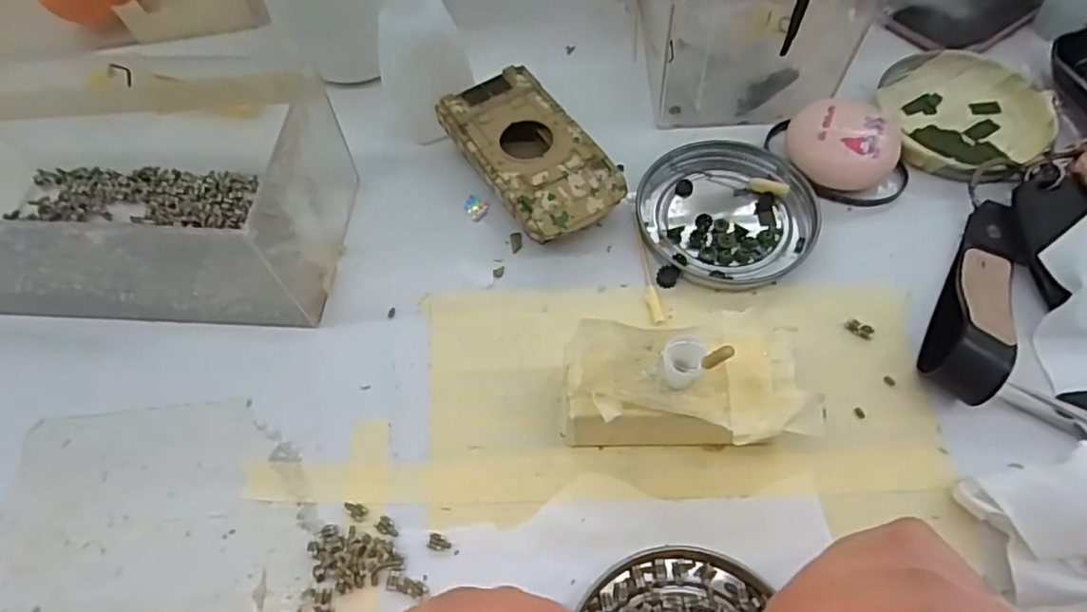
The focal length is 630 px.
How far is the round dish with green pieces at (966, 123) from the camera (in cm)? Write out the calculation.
Endpoints: (880, 107), (1055, 107)
True size: about 8.6 cm
Apparent size = 1055 - 880 = 175 px
Depth = focal length * true size / apparent size = 630 * 8.6 / 175 = 31.0 cm
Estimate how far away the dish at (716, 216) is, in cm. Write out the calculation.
Endpoints: (635, 215), (820, 215)
True size: about 8.5 cm
Apparent size = 820 - 635 = 185 px
Depth = focal length * true size / apparent size = 630 * 8.5 / 185 = 28.9 cm
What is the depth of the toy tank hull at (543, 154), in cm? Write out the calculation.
Endpoints: (481, 82), (593, 224)
True size: about 8.5 cm
Apparent size = sqrt((593 - 481)^2 + (224 - 82)^2) = 181 px
Depth = focal length * true size / apparent size = 630 * 8.5 / 181 = 29.6 cm
